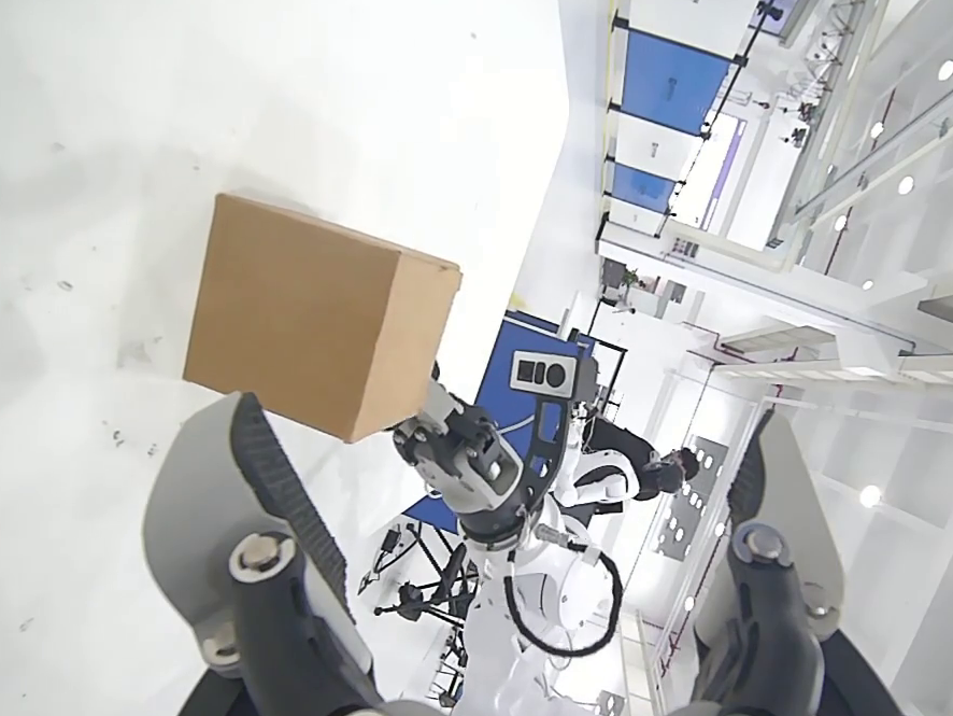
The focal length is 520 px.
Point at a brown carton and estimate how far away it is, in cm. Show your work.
Pixel: (323, 319)
Opposite edges: (282, 414), (343, 228)
Size in pixels = sqrt((343 - 282)**2 + (414 - 228)**2) = 196 px
Real size ~ 8.0 cm
Depth = focal length * real size / size in pixels = 520 * 8.0 / 196 = 21.2 cm
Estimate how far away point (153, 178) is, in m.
0.17
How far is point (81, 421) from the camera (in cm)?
17.7
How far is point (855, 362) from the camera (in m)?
6.35
